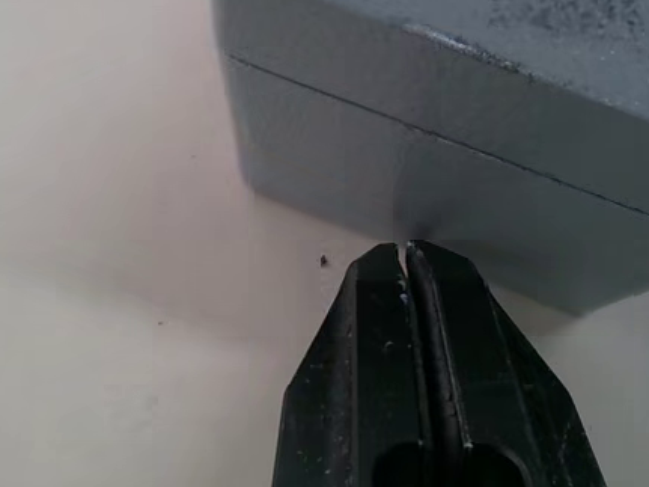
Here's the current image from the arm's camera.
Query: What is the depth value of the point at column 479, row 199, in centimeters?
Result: 8.0
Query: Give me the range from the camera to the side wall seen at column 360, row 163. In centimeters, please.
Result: 8.3
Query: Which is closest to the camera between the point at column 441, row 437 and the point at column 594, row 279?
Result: point at column 441, row 437
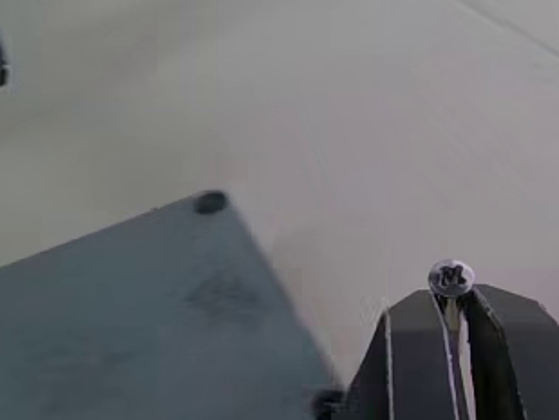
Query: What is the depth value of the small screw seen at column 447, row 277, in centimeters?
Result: 10.2
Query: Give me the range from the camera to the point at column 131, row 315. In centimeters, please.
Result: 15.4
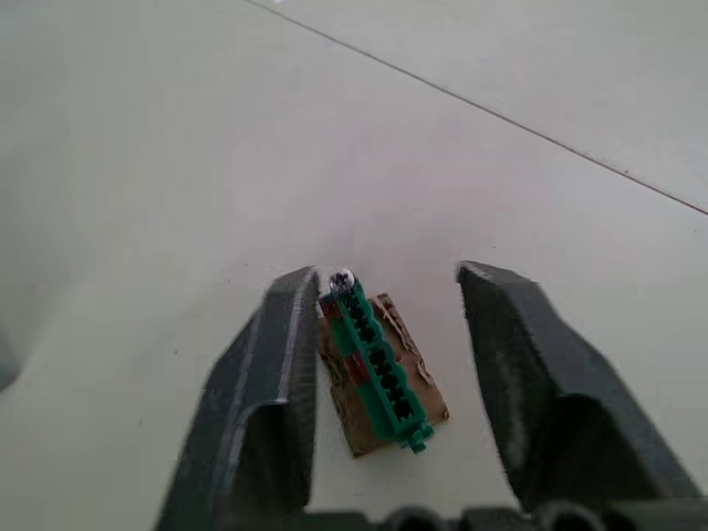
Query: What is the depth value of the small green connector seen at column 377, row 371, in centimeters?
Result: 11.2
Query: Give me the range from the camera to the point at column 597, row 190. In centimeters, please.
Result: 15.5
